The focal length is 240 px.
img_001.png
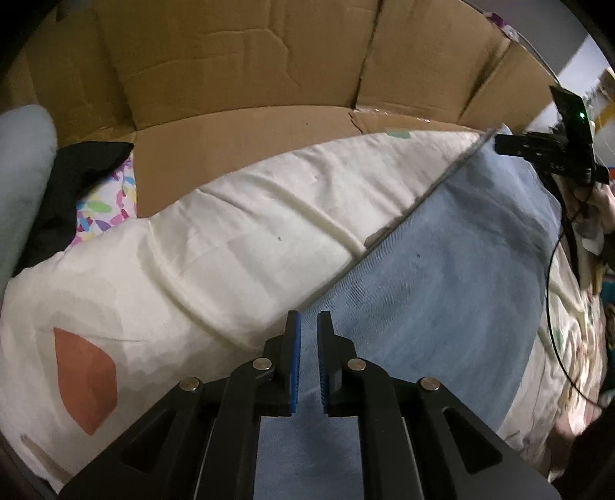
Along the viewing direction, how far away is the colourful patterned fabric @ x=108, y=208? 6.4 in.
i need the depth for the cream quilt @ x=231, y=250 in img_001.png 6.7 in.
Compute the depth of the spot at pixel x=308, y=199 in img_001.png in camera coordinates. 7.7 in.
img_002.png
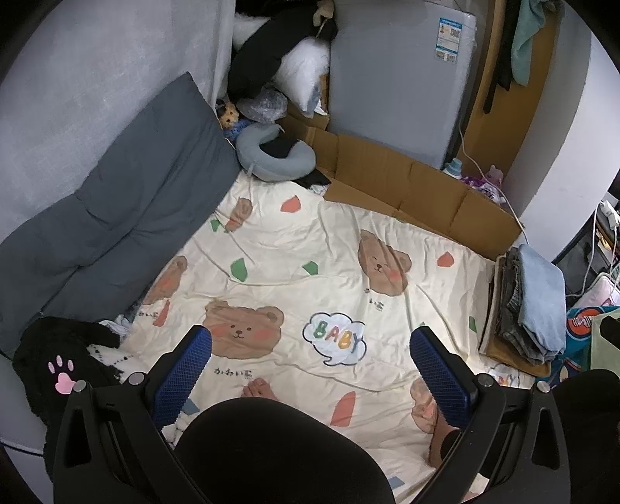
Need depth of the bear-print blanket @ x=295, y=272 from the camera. 27.4 in.
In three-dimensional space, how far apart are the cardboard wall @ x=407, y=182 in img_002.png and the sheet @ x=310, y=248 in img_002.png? 16.7 in.
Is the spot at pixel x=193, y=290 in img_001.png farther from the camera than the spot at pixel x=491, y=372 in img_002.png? No.
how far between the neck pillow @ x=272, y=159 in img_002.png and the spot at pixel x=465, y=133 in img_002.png 31.6 in.
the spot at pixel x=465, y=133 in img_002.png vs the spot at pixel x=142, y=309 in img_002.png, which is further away The spot at pixel x=465, y=133 in img_002.png.
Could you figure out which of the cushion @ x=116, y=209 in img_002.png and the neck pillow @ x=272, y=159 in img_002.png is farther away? The neck pillow.
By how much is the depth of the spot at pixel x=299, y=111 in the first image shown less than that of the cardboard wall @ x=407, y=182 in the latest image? 20.8 in.
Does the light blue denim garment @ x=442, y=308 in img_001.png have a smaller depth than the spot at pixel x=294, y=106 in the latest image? Yes.
